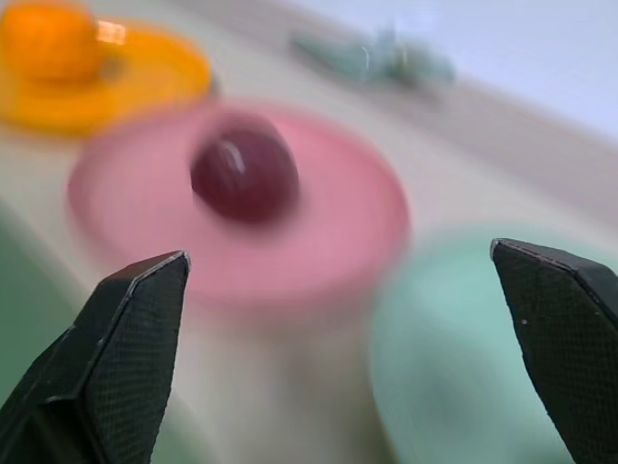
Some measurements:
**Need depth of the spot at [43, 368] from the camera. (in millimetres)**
Roughly 60 millimetres from the viewpoint.

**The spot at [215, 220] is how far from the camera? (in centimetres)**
The spot at [215, 220] sits about 25.1 centimetres away.

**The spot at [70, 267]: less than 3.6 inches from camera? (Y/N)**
N

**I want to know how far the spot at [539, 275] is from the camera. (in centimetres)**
I'd estimate 8.3 centimetres.

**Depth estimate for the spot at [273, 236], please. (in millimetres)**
It's about 249 millimetres away.

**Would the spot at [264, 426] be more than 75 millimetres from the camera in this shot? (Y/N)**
Y

